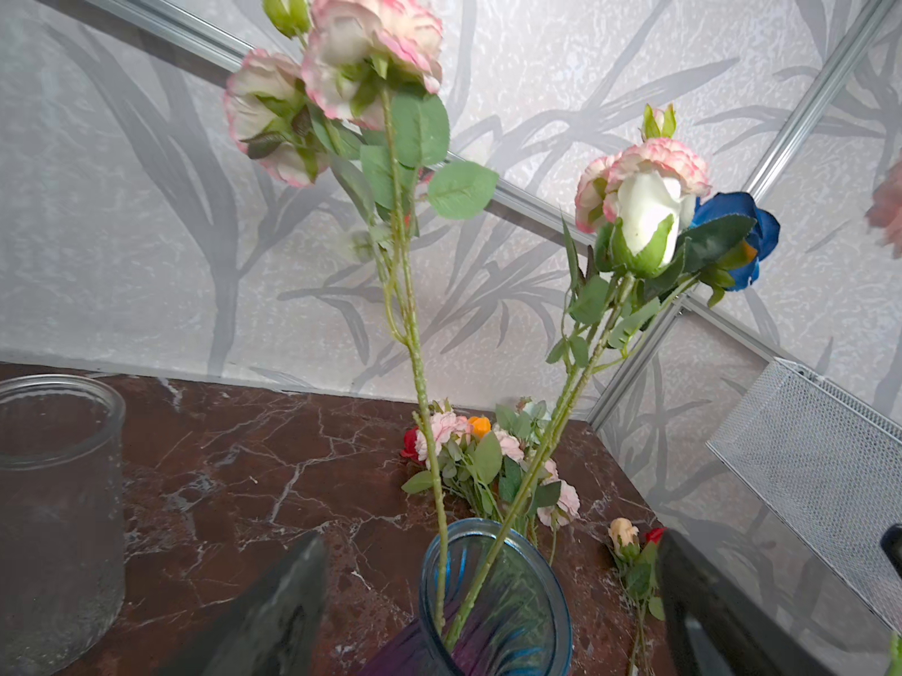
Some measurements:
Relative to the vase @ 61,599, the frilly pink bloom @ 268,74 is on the right in the image.
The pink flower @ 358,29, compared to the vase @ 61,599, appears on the right side in the image.
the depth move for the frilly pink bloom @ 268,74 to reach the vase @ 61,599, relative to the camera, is farther
